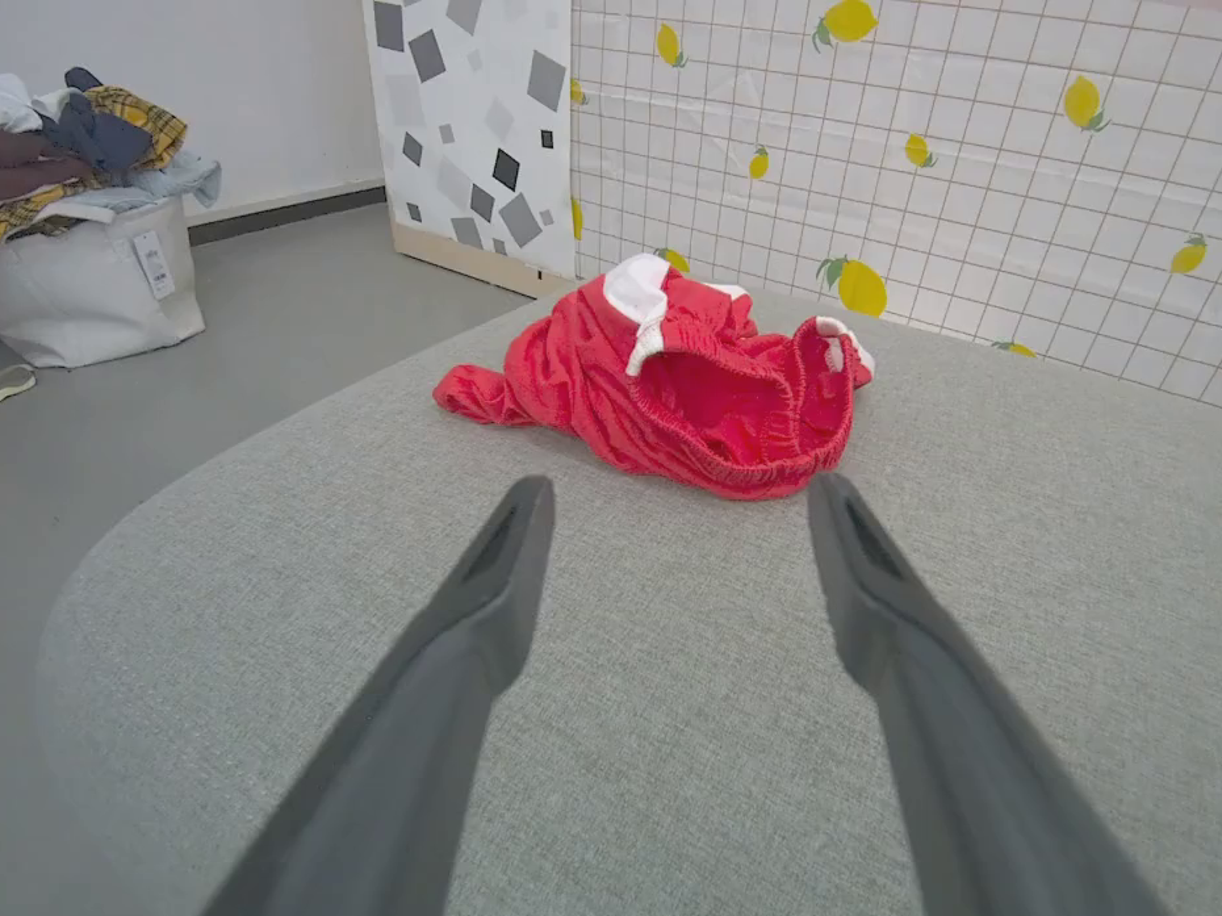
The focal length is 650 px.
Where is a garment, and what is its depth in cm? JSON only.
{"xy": [702, 402], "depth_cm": 29.0}
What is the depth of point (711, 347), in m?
0.27
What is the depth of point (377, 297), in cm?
126.0
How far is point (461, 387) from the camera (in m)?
0.33
